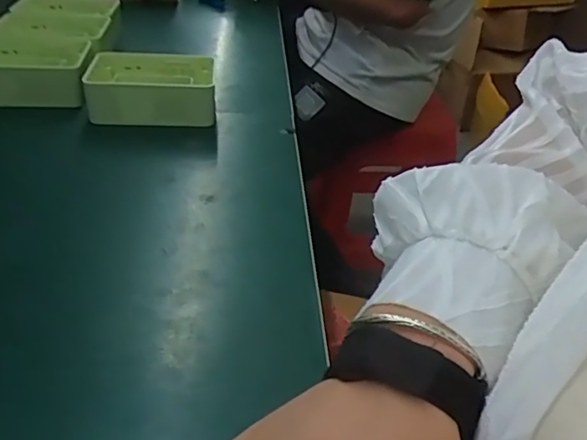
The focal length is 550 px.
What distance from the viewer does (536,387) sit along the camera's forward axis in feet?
0.622

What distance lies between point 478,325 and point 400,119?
40.98 inches

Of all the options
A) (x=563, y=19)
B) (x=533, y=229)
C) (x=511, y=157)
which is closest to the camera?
(x=533, y=229)

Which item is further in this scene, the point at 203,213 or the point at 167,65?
the point at 167,65

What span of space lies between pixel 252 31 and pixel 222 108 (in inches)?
13.89

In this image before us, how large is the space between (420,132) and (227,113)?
2.373 feet

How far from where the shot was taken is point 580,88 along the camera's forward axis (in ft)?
0.944

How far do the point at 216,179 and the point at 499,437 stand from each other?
1.241 feet

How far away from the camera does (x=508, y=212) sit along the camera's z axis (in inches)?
10.51

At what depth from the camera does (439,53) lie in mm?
1188

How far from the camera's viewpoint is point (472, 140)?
2.335 m

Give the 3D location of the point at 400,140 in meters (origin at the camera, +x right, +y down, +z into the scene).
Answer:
(0.245, -0.183, 1.270)

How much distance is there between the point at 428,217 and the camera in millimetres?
285

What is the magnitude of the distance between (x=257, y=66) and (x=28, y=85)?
0.319m

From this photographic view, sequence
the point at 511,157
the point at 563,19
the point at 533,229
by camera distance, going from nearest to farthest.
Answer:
the point at 533,229 → the point at 511,157 → the point at 563,19

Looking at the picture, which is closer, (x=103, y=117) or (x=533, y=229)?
(x=533, y=229)

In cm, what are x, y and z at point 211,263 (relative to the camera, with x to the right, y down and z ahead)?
(-6.2, 3.3, 42.1)

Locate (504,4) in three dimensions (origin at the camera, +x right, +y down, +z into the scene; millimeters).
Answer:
(839, -855, 2194)

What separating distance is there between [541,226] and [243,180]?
326mm

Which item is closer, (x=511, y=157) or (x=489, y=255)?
(x=489, y=255)

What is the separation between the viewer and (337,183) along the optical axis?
1.299 metres

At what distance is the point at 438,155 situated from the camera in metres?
1.359

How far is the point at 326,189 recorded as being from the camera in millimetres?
1297
